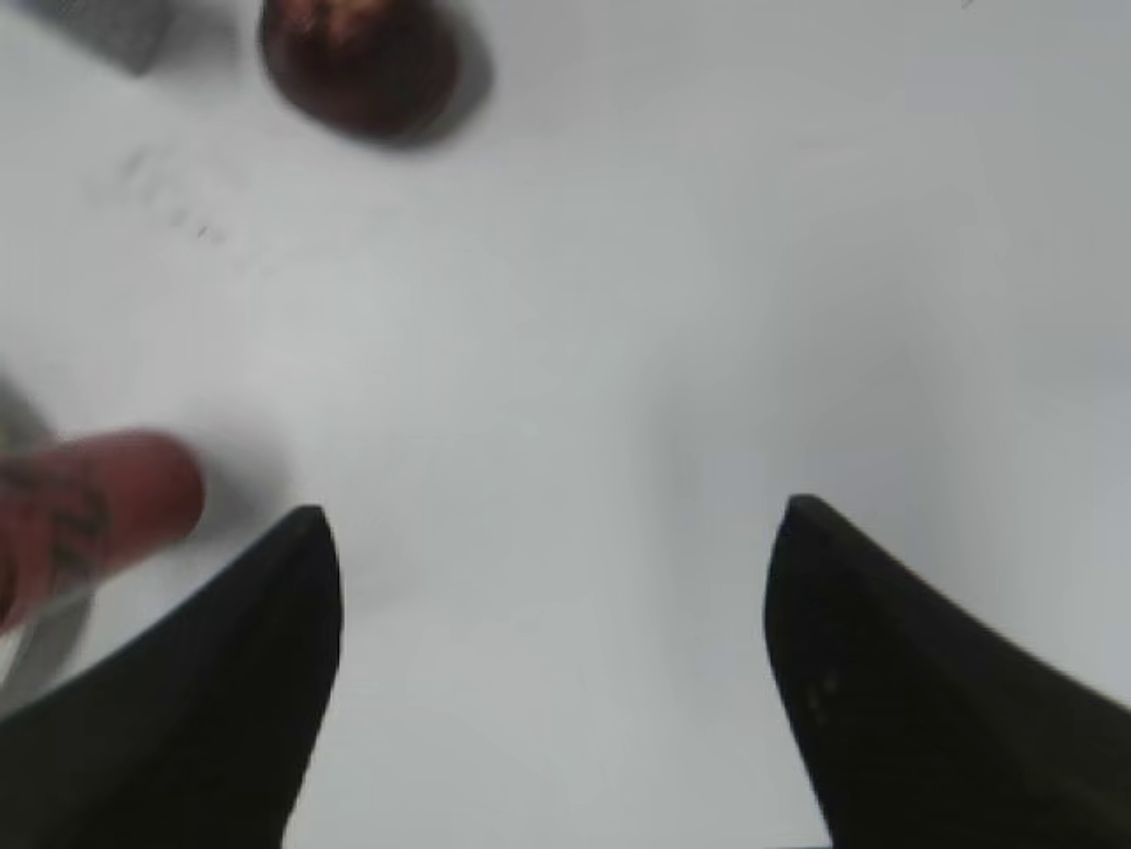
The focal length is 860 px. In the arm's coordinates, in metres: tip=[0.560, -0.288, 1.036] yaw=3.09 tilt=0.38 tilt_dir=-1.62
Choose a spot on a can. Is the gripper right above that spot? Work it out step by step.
Can: at (85, 513)
Where the gripper would land: (550, 427)
Gap right in the image ≈ -0.153 m
Gap up in the image ≈ -0.021 m
Image right, in the arm's axes = (cos(yaw), sin(yaw)) = (cos(3.09), sin(3.09)) = (-0.999, 0.052)
Image up, in the arm's axes = (-sin(yaw), cos(yaw)) = (-0.052, -0.999)
Move = gap right × image right + gap up × image up = -0.153 × (-0.999, 0.052) + (-0.021) × (-0.052, -0.999) = (0.154, 0.013) m
Target = tip + move = (0.560, -0.288) + (0.154, 0.013) = (0.714, -0.275) m
Distance to move = √(0.154² + 0.013²) = 0.155 m
Lined up (within 0.02 m)? 0.155 ≥ 0.02, so no
